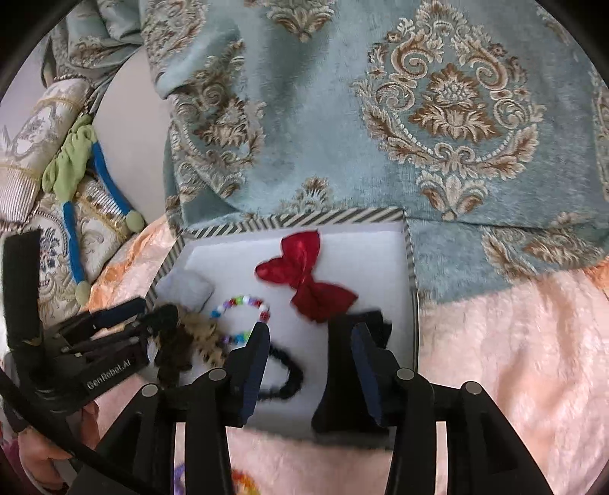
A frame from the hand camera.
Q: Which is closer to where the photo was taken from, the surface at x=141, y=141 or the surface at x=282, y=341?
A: The surface at x=282, y=341.
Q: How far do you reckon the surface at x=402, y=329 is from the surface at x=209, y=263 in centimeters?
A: About 27.1 centimeters.
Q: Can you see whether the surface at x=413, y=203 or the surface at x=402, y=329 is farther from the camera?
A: The surface at x=413, y=203.
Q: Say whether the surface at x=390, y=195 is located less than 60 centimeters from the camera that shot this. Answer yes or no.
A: Yes.
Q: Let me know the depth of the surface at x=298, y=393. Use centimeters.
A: About 18.2 centimeters.
